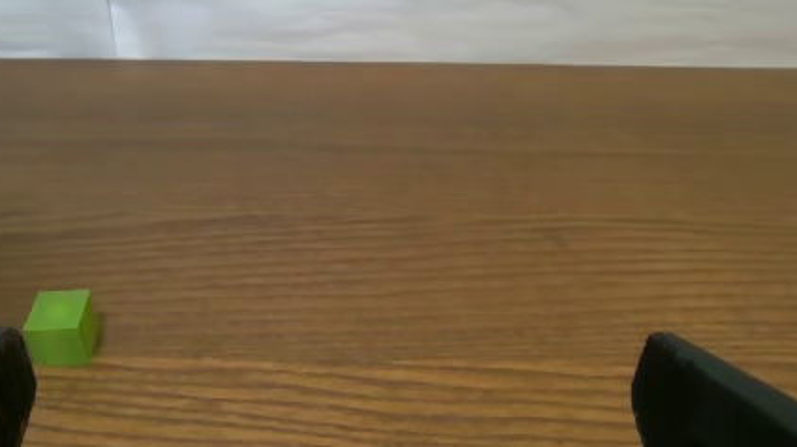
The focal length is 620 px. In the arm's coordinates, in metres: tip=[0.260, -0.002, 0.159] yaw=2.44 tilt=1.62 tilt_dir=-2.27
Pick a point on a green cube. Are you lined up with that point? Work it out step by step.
Green cube: pixel (62, 327)
Spot straight below the gripper: below the image
Gap right in the image ≈ -0.139 m
Gap up in the image ≈ 0.134 m
Image right, in the arm's axes = (cos(yaw), sin(yaw)) = (cos(2.44), sin(2.44)) = (-0.764, 0.645)
Image up, in the arm's axes = (-sin(yaw), cos(yaw)) = (-0.645, -0.764)
Move = gap right × image right + gap up × image up = -0.139 × (-0.764, 0.645) + 0.134 × (-0.645, -0.764) = (0.020, -0.192) m
New position = tip + move = (0.260, -0.002) + (0.020, -0.192) = (0.280, -0.194) m
Distance to move = √(0.020² + (-0.192)²) = 0.193 m
Lined up (within 0.02 m)? 0.193 ≥ 0.02, so no
